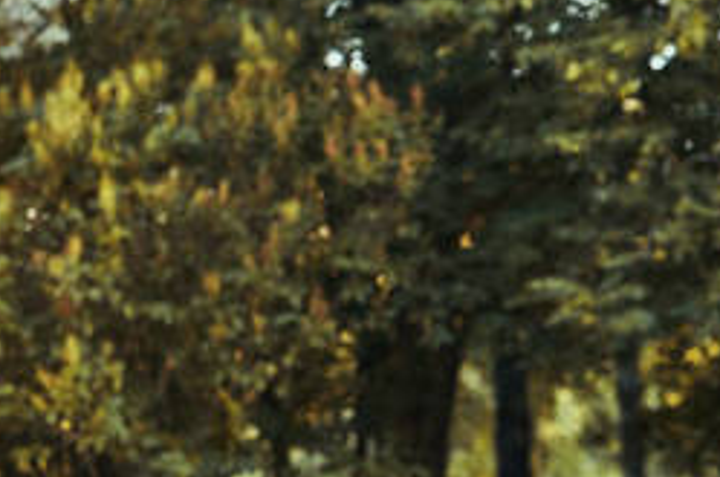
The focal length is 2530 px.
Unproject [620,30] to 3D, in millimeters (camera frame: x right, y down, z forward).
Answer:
(2085, -1672, 20278)

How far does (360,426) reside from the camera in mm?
22907

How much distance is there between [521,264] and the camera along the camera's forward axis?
835 inches

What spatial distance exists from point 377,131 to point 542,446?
26.6 metres

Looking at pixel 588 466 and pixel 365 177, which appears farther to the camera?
pixel 588 466

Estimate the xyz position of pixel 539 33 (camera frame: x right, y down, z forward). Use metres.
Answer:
(1.49, -1.71, 21.06)

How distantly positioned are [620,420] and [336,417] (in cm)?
1485

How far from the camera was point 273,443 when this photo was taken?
20.4 m

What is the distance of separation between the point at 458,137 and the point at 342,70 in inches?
60.7

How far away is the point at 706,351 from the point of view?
22.4 meters

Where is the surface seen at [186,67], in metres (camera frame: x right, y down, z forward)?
(-1.41, -1.39, 20.90)

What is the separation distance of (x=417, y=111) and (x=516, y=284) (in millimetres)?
2130

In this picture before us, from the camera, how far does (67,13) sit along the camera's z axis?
20.7 metres

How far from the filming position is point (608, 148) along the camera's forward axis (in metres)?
20.7

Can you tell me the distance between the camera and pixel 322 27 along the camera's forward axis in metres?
21.5

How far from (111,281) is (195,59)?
128 inches

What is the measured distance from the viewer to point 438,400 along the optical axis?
2442 cm

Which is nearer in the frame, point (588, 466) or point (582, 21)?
point (582, 21)

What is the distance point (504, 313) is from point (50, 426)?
4685 mm

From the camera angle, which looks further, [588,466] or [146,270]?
[588,466]

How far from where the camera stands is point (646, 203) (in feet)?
66.6
